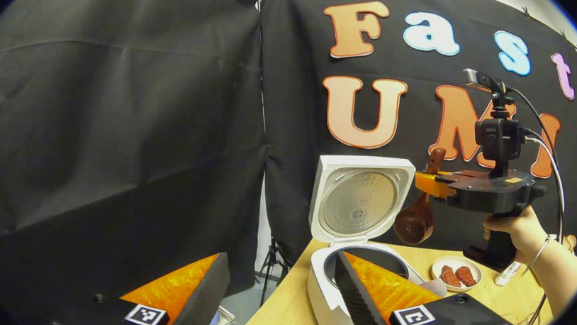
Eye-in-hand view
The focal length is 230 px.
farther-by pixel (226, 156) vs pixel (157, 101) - 0.28 m.
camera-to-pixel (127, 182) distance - 0.42 m.
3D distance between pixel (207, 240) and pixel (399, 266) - 0.59 m.
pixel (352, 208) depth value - 0.45 m.
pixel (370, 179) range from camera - 0.42 m.
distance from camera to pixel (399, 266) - 0.44 m.
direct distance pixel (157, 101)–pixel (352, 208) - 0.54 m.
